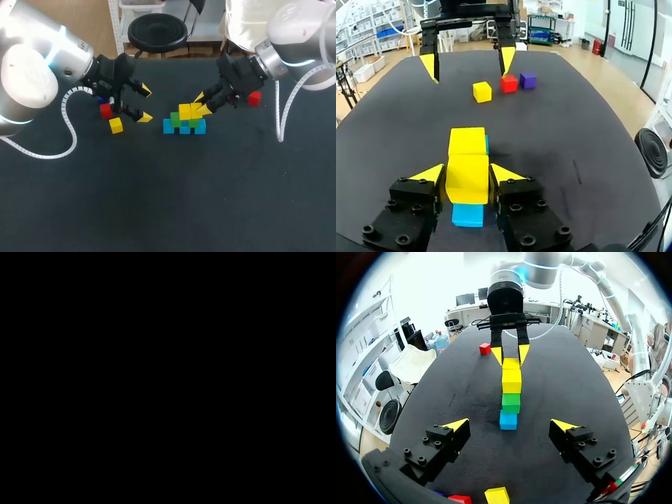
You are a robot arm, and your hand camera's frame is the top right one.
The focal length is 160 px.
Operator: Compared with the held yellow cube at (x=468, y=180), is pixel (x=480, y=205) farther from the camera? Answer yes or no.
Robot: Yes.
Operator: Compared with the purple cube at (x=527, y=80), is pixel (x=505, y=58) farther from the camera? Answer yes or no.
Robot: No.
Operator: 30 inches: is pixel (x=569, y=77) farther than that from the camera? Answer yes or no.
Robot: No.
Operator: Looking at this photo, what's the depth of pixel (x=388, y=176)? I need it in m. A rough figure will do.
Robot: 0.17
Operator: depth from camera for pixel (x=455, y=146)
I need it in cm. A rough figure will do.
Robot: 12
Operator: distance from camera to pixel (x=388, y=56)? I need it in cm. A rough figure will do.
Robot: 289
